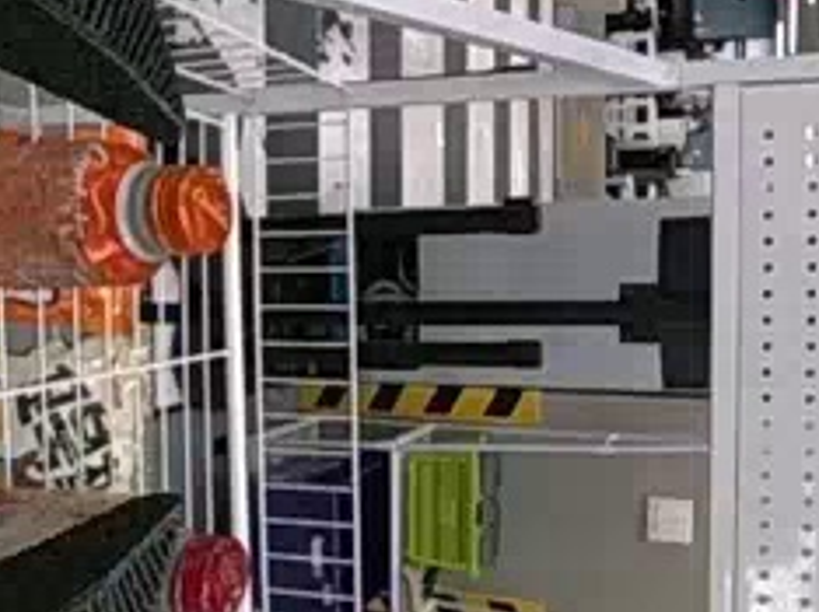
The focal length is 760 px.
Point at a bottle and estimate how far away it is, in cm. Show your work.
Pixel: (50, 215)
Edge pixels: (77, 141), (77, 285)
Size in the image = 285 - 141 = 144 px
Physical size ≈ 5.8 cm
Depth = focal length * physical size / size in the image = 760 * 5.8 / 144 = 30.6 cm
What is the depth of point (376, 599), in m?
2.112
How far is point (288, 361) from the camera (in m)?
2.075
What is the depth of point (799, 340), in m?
0.455
